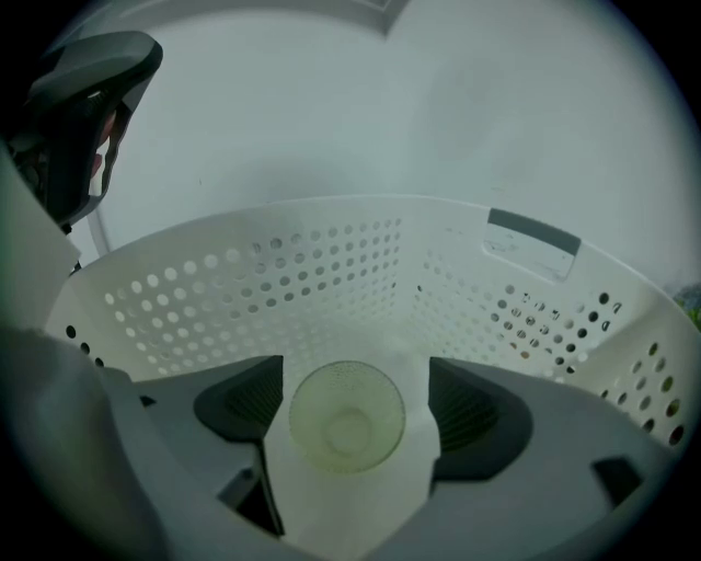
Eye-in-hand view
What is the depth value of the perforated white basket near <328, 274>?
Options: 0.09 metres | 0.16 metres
0.16 metres
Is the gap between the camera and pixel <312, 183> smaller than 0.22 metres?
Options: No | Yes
No
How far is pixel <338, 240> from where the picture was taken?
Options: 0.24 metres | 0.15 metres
0.15 metres
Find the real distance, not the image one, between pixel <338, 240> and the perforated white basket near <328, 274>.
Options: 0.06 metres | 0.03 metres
0.03 metres
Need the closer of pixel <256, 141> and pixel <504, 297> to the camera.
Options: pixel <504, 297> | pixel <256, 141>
pixel <504, 297>
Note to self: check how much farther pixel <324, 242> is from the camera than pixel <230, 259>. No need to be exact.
0.04 metres
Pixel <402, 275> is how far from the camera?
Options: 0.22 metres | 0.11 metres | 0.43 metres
0.22 metres
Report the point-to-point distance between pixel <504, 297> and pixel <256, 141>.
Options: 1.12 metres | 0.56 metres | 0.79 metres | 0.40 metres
0.56 metres
